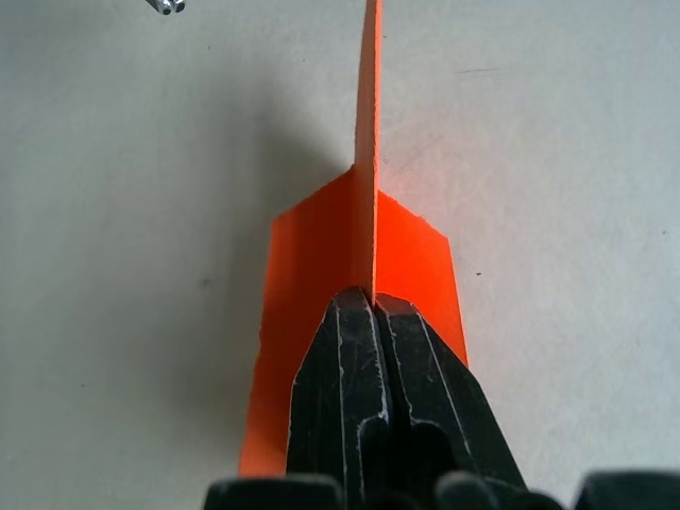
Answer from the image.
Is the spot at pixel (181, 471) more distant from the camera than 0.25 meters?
No
